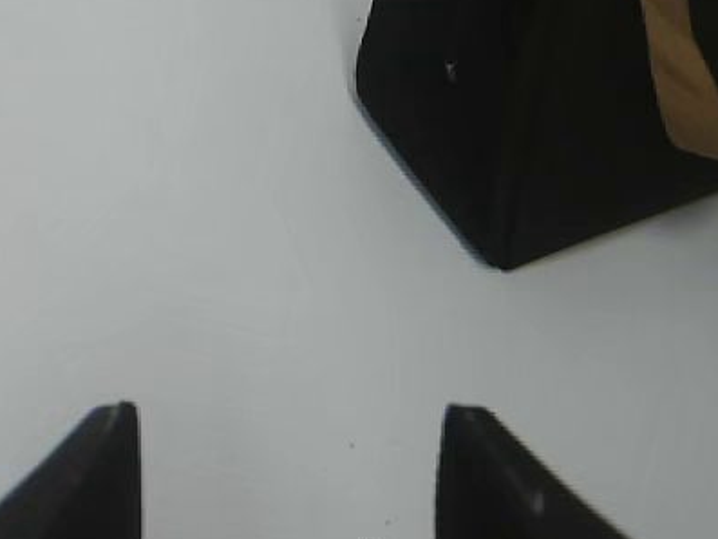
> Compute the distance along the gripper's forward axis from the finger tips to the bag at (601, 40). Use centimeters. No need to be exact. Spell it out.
twenty-one centimetres
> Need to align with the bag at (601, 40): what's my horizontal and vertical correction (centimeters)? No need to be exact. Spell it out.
eleven centimetres to the right, three centimetres up
